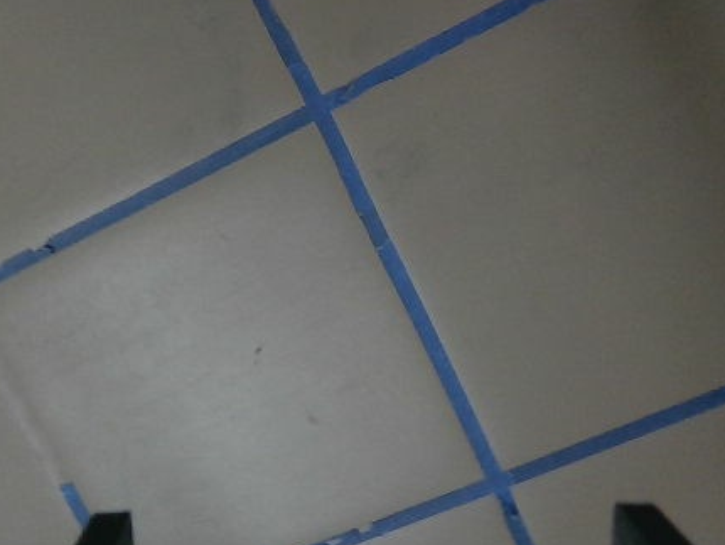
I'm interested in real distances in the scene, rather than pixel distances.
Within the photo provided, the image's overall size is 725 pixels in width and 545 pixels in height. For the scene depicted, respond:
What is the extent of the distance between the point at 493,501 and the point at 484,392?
0.225ft

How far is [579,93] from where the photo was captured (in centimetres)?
41.5

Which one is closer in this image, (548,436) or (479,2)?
(479,2)

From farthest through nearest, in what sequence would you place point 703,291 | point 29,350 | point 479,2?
point 29,350 → point 703,291 → point 479,2

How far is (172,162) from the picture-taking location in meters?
0.437

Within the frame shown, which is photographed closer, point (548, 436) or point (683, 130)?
point (683, 130)

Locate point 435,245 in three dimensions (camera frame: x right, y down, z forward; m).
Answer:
(0.040, -0.015, 0.439)

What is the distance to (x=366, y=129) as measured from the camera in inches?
16.78

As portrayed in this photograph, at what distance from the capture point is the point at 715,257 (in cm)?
43.1

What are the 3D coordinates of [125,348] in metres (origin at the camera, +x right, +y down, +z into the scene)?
(-0.143, 0.046, 0.466)

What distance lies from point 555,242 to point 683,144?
0.268 feet

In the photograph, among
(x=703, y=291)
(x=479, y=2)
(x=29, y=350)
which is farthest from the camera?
(x=29, y=350)

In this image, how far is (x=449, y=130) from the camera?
0.424 meters

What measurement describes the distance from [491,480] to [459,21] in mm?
261

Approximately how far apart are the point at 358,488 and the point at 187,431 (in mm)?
109

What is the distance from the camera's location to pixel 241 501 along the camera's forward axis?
48.4cm

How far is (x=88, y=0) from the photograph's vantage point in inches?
16.48

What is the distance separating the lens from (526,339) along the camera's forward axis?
44.9cm

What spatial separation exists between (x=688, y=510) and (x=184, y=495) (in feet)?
0.974

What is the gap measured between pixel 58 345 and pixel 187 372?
3.23 inches

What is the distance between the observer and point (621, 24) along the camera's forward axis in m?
0.405

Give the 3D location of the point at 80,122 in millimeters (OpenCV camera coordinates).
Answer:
(-161, -86, 435)

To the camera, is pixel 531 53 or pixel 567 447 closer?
pixel 531 53
